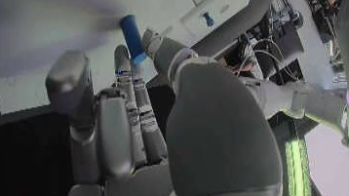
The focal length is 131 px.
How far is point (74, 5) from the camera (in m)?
0.084
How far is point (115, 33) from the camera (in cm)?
14.7
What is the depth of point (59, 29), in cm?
9.0
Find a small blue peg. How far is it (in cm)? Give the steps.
Position in the image: (132, 39)
Opposite edges: (125, 15), (141, 62)
Apparent size = √((141 − 125)² + (62 − 15)²) = 50 px
True size ≈ 4.3 cm
Distance = focal length × true size / apparent size = 131 × 4.3 / 50 = 11.3 cm
